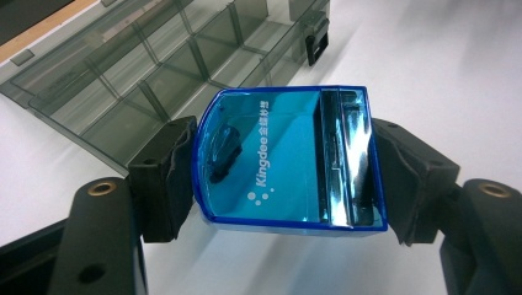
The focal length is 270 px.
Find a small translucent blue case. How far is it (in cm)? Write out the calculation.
Location: (287, 175)
Edges: (192, 164), (376, 159)
Span in the image = sqrt((376 - 192)**2 + (164 - 159)**2) = 184 px
Actual span ~ 6.1 cm
Distance = focal length * actual span / span in the image = 270 * 6.1 / 184 = 9.0 cm
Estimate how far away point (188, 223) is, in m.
0.154
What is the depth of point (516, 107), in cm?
16.4
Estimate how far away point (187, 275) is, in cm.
13.8
